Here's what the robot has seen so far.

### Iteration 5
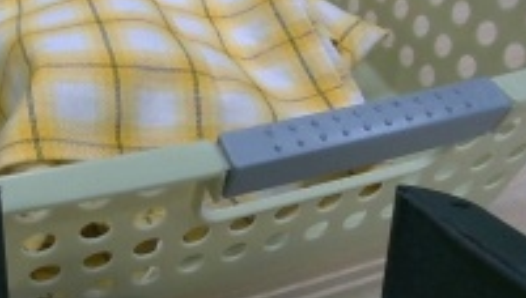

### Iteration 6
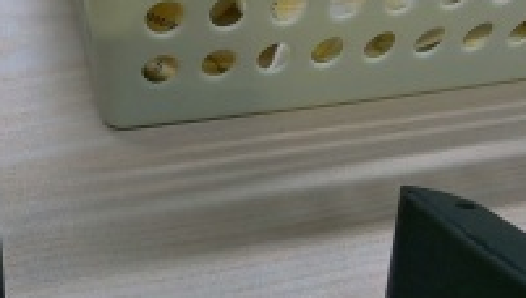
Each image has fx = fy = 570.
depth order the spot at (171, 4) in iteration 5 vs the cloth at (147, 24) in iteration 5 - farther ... The spot at (171, 4) in iteration 5
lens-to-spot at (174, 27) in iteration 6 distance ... 131 mm
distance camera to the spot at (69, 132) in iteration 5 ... 170 mm
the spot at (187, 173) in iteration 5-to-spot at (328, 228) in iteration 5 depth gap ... 74 mm
